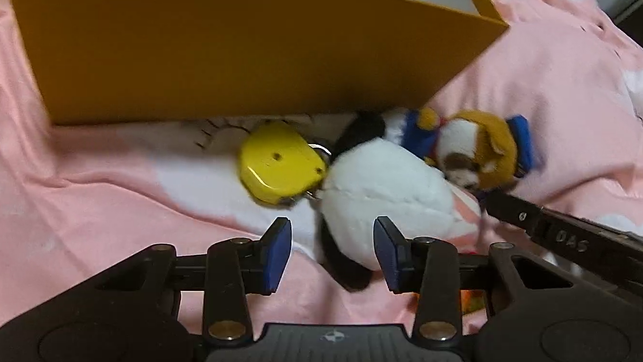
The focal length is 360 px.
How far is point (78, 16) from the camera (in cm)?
11.1
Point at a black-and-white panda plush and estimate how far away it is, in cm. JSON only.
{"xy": [381, 199], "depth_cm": 19.6}
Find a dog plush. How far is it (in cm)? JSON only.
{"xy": [472, 151], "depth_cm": 21.5}
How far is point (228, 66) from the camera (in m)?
0.174
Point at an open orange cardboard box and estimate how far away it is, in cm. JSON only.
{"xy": [236, 45], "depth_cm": 16.2}
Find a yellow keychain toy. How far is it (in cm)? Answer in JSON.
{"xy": [280, 166], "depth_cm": 20.9}
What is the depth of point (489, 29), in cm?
20.4
